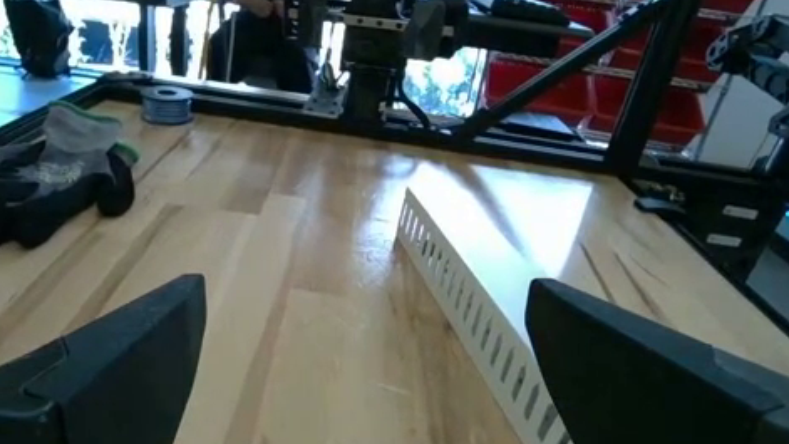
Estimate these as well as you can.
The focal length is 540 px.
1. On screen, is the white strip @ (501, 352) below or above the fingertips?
below
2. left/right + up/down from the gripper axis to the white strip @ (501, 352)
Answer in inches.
right by 3.9 in / down by 5.5 in
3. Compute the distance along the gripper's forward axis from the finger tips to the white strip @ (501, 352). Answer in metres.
approximately 0.184 m
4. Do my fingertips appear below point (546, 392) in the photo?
no
